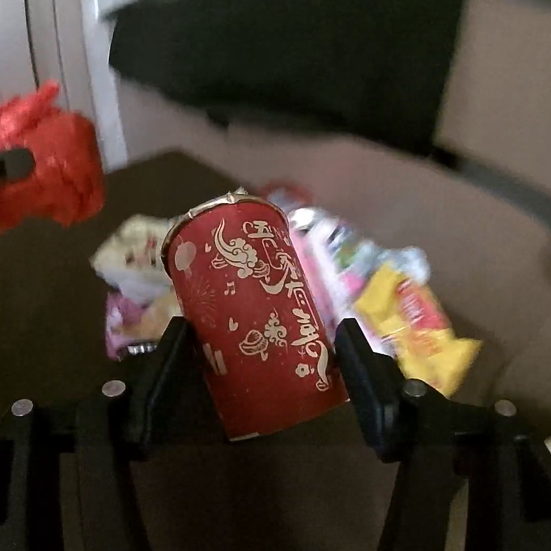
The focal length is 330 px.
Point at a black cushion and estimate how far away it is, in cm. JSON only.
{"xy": [291, 56], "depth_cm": 28.1}
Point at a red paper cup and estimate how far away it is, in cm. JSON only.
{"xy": [255, 304], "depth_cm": 11.0}
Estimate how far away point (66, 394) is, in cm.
20.5
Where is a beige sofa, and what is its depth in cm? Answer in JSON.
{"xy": [504, 225], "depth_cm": 21.3}
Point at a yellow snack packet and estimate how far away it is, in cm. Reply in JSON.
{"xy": [413, 320], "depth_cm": 22.6}
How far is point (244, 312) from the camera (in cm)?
10.9
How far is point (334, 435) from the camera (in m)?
0.192
